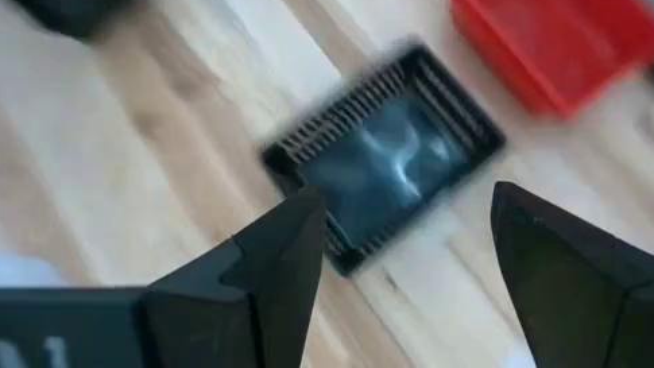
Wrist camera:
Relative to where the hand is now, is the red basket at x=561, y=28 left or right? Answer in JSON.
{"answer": "right"}

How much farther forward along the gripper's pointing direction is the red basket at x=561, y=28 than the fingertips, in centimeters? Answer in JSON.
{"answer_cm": 32.3}

